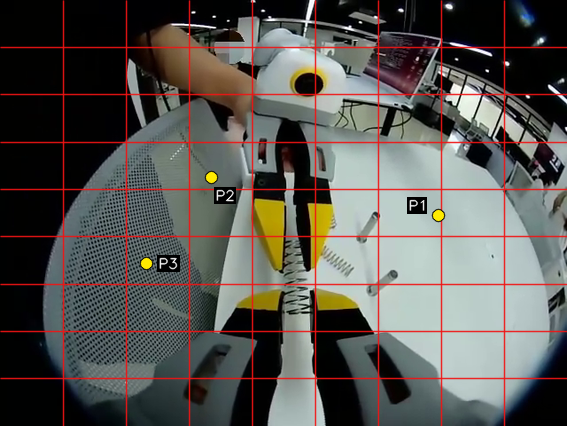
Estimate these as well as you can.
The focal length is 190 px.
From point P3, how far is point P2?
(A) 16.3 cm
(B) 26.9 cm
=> (A) 16.3 cm
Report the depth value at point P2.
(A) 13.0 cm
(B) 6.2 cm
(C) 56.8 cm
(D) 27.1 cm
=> (D) 27.1 cm
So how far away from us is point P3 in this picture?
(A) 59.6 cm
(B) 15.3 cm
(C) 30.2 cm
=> (B) 15.3 cm
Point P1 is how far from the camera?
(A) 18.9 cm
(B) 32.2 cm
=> (B) 32.2 cm
